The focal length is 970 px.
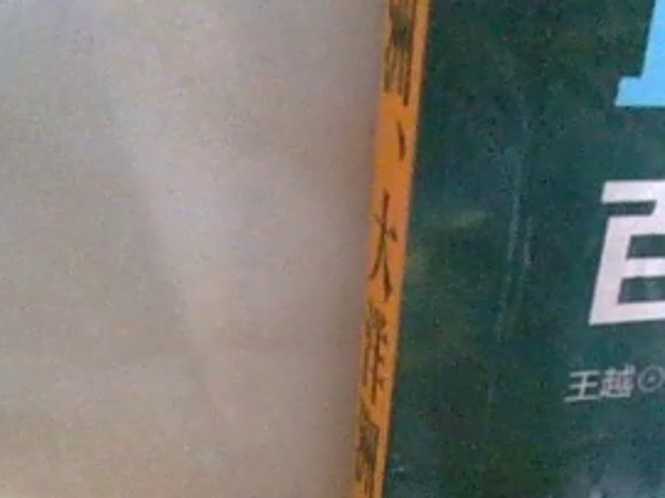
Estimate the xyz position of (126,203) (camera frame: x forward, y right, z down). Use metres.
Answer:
(0.069, -0.014, -0.003)

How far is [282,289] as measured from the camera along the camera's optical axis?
0.07 m

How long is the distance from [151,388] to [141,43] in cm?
2.6

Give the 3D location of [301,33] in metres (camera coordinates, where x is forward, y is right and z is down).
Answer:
(0.067, -0.002, -0.014)

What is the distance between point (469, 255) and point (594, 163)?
11 millimetres

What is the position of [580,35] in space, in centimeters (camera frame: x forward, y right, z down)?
(6.3, 1.6, -1.4)

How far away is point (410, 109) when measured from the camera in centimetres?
6.4

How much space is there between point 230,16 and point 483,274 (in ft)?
0.08

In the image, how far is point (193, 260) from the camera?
71mm

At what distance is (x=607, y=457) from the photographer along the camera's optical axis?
0.250ft

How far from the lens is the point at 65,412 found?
0.07 m

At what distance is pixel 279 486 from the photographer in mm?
81

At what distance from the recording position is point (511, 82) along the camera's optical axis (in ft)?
0.21

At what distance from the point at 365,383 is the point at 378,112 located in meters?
0.02

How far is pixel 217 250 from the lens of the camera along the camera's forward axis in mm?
72

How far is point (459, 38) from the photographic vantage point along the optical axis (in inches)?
2.43
